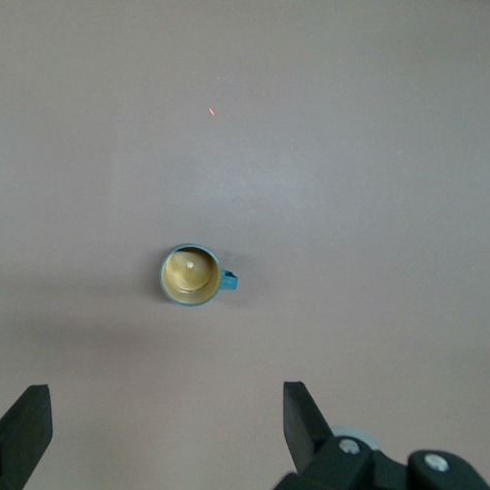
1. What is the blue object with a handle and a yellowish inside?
It is a mug.
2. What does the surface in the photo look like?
It is a plain, smooth, greyish-beige surface.
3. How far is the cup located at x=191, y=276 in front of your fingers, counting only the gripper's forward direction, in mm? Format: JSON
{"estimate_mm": 446}
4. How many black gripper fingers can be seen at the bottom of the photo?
There are two black gripper fingers.
